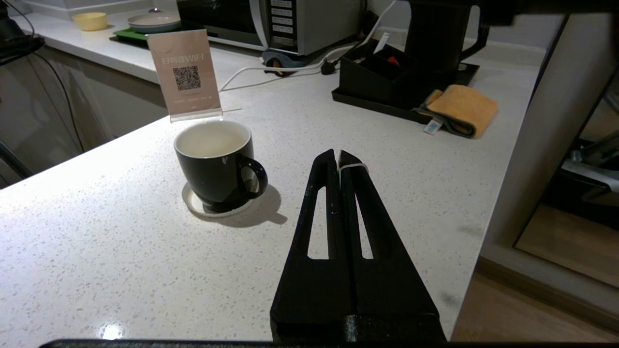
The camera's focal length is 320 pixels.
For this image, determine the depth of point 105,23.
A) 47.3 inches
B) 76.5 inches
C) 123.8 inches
A
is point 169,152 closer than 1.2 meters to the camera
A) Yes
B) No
A
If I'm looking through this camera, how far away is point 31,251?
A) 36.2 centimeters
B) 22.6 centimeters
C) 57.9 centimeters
A
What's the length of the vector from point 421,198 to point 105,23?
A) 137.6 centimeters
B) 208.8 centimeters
A
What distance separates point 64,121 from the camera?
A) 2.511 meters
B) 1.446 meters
B
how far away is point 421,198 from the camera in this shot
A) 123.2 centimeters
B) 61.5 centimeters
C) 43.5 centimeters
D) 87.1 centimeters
C
